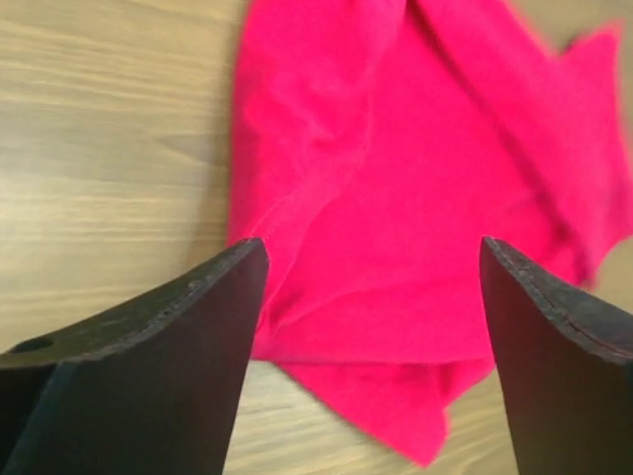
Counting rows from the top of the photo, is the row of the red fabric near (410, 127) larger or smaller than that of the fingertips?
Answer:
Smaller
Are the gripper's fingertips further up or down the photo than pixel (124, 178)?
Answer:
Down
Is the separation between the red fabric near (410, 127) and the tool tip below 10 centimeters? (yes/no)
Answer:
No
